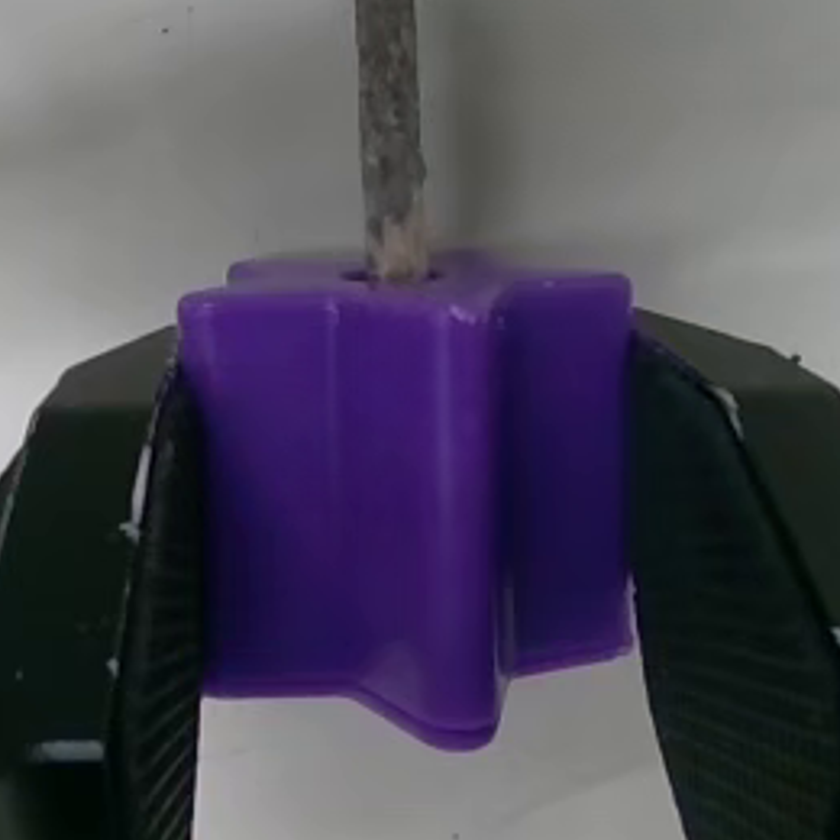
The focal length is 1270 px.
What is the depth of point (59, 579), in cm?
6.5
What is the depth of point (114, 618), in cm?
6.3
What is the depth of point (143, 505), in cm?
6.9
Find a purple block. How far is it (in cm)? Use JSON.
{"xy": [415, 447], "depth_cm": 8.1}
